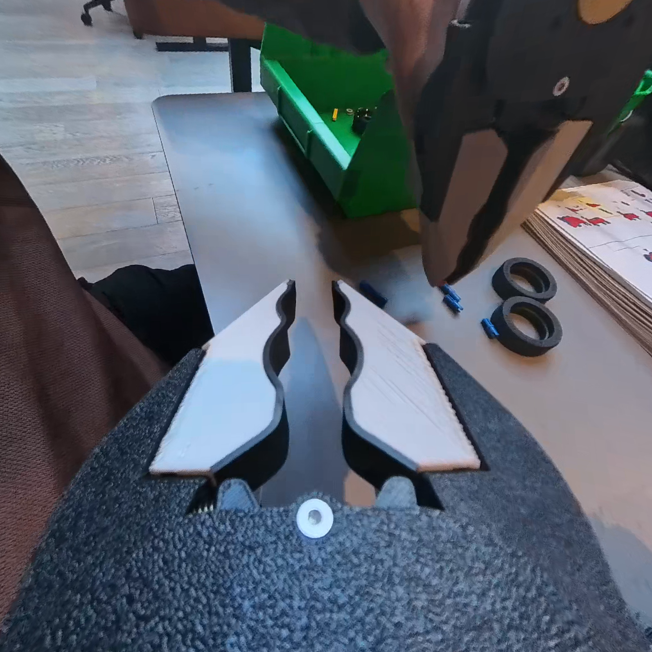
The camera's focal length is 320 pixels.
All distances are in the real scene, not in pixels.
The Euclidean distance from point <378, 410> to point <326, 59> measures 15 inches.
The Euclidean distance from point <383, 575> to point <341, 401> measures 5 inches.
The Euclidean distance from point <579, 336> to point <97, 252> measures 50 inches.
